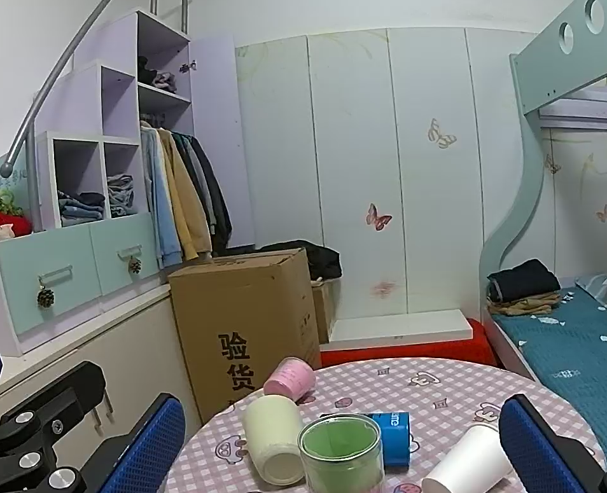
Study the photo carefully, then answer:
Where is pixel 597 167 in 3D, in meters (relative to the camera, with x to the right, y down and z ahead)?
(1.503, -0.459, 1.595)

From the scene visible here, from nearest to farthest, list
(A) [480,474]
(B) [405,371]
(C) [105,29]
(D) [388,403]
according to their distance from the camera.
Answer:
(A) [480,474]
(D) [388,403]
(B) [405,371]
(C) [105,29]

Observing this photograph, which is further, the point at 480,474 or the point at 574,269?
the point at 574,269

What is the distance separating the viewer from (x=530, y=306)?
4.886 feet

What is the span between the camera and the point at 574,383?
0.910 m

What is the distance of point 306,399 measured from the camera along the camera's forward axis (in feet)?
2.018

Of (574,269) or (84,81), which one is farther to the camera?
(574,269)

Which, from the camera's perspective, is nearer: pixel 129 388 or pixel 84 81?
pixel 129 388

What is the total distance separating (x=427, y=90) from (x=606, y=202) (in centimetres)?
110.8

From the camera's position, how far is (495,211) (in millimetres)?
1768

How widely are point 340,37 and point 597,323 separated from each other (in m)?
1.794

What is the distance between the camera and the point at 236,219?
1.949 m

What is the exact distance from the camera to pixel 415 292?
1.899 metres

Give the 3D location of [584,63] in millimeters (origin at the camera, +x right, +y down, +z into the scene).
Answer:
(898, -641, 951)

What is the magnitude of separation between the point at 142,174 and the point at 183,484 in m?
1.290

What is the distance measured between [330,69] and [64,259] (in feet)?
4.868

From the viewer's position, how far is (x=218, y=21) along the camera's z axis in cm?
190.9

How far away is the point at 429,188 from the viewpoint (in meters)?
1.822

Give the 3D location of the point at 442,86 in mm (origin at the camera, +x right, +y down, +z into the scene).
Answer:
(661, -806, 1739)

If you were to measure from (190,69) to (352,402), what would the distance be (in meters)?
1.875

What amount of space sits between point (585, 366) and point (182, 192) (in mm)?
1622

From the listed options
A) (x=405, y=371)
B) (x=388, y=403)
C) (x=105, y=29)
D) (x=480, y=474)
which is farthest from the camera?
(x=105, y=29)

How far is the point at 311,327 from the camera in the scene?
1483 mm
